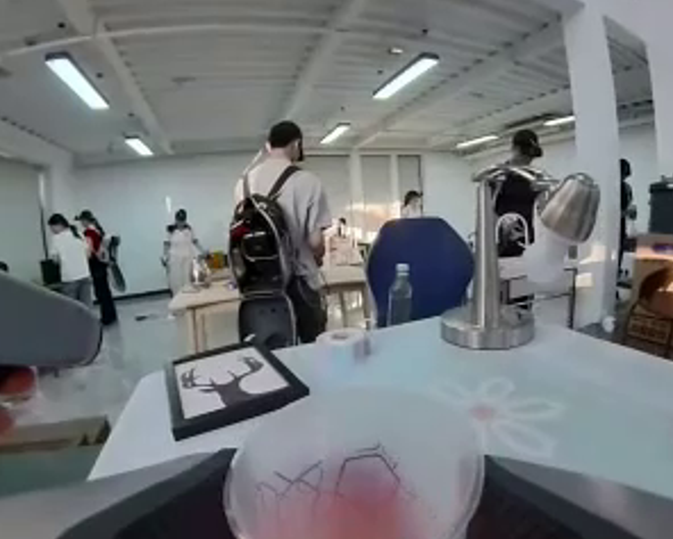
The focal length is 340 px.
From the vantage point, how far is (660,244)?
1509 millimetres

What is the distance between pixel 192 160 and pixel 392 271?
480.3cm

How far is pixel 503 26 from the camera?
8.154 ft

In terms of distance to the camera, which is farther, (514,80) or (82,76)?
(514,80)

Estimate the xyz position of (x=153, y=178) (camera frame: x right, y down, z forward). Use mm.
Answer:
(-2792, -1403, 4911)

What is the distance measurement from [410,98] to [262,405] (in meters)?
4.73

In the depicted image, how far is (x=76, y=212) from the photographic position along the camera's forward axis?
4736 millimetres

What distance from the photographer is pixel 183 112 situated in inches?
160.12

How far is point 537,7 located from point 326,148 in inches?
130.76

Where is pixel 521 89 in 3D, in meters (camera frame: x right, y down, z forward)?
(2.258, -2.272, 3.689)

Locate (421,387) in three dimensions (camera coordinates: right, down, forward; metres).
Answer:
(0.094, 0.131, 0.360)

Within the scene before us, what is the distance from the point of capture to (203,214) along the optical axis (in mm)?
5075

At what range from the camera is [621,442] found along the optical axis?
0.20 metres

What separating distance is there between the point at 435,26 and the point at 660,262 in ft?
8.30

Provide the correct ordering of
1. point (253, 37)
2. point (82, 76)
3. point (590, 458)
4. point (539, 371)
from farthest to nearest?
point (253, 37) → point (82, 76) → point (539, 371) → point (590, 458)

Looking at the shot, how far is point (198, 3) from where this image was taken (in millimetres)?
2074

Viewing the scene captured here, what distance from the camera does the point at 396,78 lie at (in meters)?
3.06

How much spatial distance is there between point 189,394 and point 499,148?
5.44m

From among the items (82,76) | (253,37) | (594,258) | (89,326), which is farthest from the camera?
(253,37)

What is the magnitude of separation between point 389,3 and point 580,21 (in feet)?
4.56

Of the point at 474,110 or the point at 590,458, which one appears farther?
the point at 474,110

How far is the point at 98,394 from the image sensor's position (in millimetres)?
2268
